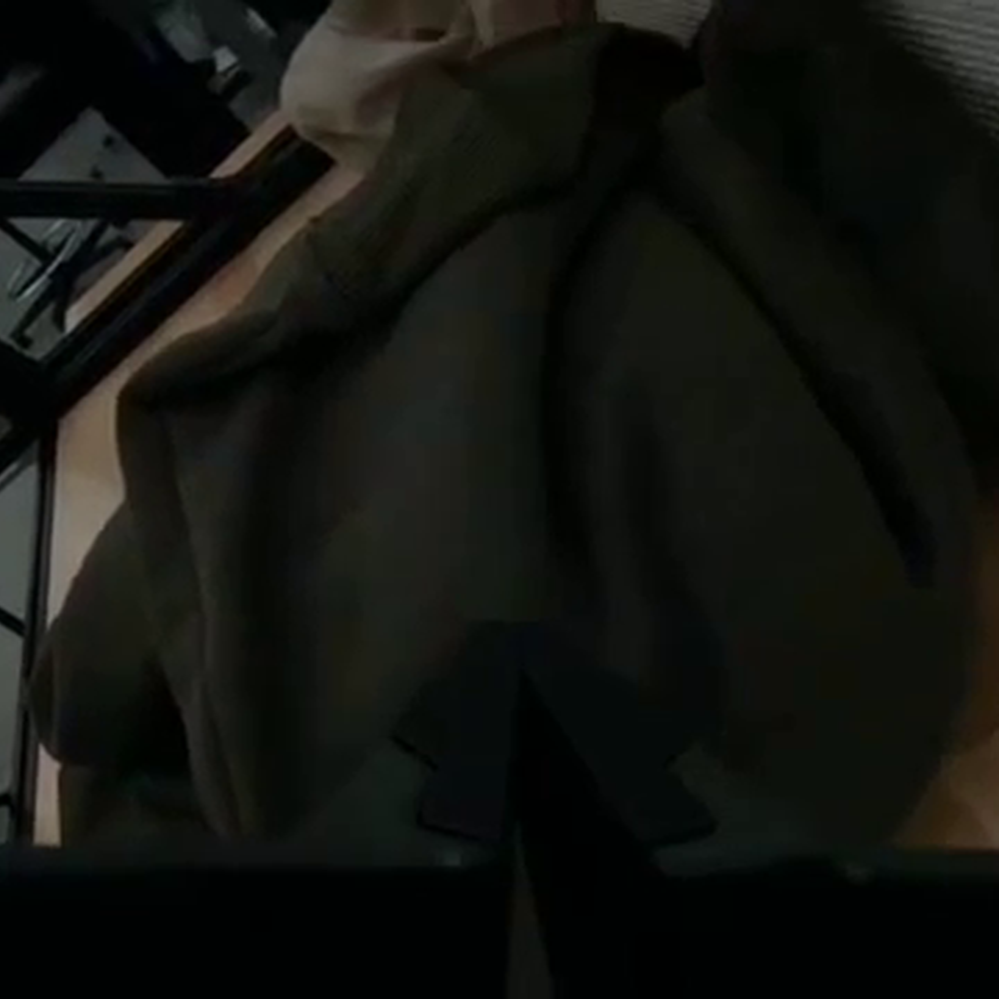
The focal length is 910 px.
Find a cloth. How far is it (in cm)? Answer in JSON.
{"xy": [567, 403], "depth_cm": 21.9}
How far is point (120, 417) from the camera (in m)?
0.278
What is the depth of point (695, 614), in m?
0.201
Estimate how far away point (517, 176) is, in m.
0.237
